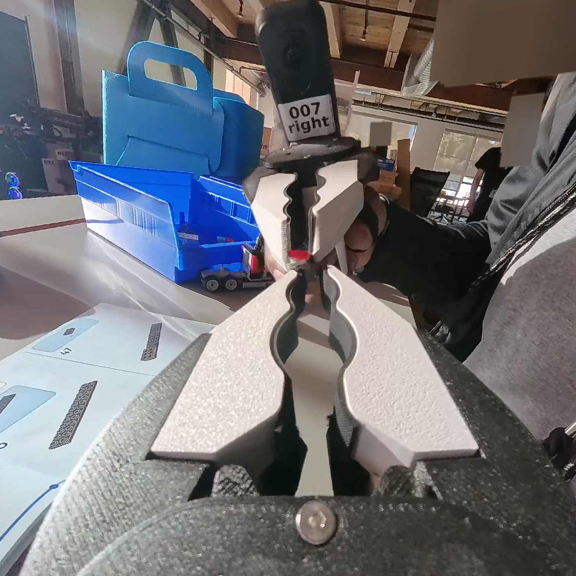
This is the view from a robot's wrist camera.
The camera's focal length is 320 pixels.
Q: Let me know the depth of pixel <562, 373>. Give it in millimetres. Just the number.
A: 190
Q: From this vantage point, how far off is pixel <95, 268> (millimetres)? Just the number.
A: 437
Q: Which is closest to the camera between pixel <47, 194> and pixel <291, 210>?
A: pixel <291, 210>
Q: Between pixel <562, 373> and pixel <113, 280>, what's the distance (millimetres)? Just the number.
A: 449
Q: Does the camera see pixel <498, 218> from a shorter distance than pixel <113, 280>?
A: Yes.
